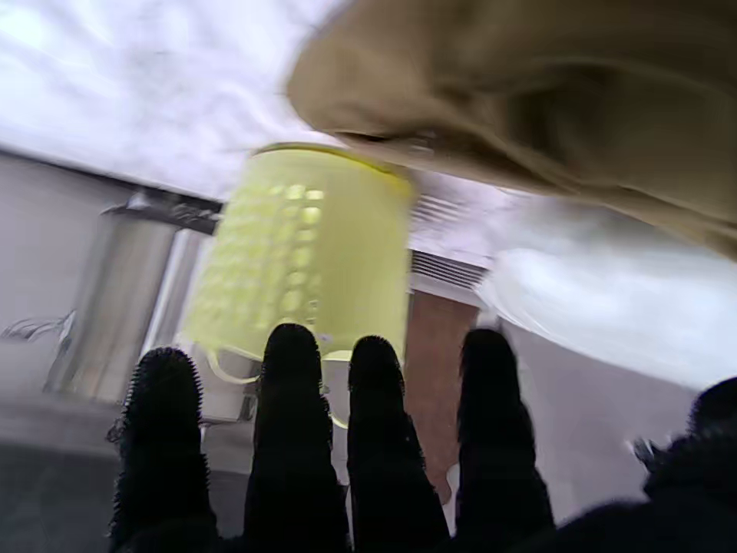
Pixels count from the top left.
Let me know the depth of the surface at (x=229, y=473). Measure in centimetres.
It's 53.0 cm away.
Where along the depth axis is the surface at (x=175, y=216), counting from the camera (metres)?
About 0.577 m from the camera.
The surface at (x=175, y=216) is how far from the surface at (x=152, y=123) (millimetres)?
That's roughly 218 mm.
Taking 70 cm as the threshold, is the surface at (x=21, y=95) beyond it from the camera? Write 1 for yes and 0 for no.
0
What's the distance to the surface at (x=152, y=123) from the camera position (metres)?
It's about 0.377 m away.
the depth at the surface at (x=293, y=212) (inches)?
It's 13.1 in away.
